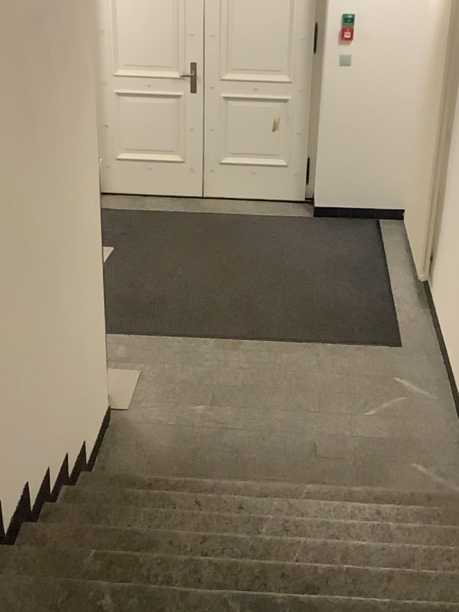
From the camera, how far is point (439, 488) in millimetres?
4506

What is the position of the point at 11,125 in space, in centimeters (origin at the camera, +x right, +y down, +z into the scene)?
(-72, -60, 320)

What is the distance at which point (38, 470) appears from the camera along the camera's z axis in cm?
392

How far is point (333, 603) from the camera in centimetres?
295

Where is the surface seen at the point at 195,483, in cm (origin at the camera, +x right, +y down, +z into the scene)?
(-15, 78, 438)

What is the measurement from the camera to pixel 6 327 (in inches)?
130

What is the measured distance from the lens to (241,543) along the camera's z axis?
3532 mm

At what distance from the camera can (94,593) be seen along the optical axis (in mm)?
2865

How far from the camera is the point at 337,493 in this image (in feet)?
14.2

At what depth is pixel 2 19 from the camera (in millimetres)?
2991

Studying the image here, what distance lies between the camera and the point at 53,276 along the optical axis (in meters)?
3.91
